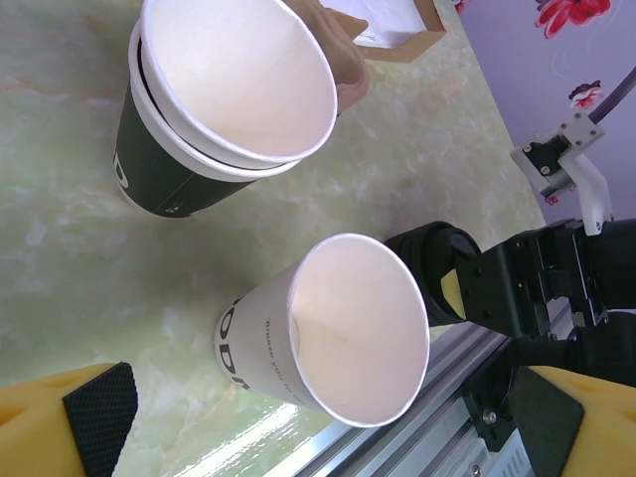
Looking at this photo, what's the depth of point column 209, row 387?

238 mm.

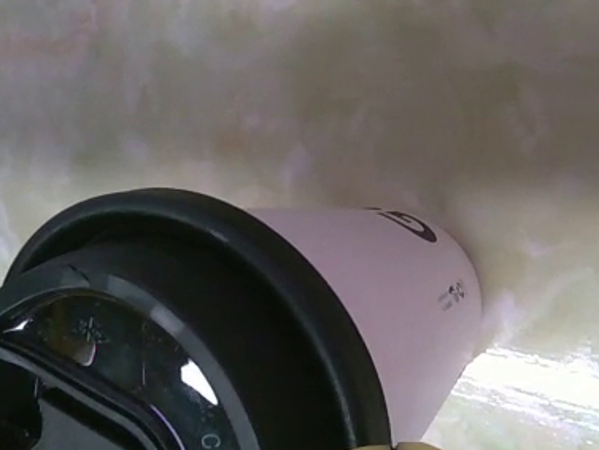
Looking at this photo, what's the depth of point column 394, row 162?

205 mm.

